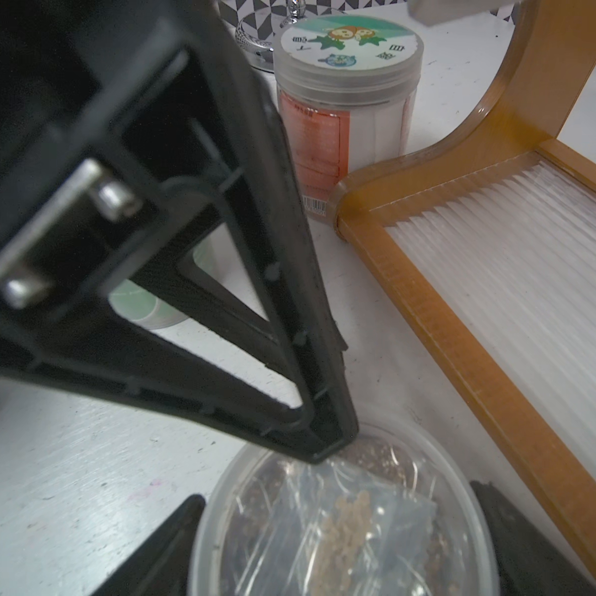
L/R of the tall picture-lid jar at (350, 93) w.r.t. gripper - Right
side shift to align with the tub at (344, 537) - 0.3 cm right
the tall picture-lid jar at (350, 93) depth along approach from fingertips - 13.9 cm
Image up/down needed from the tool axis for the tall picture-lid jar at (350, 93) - Up
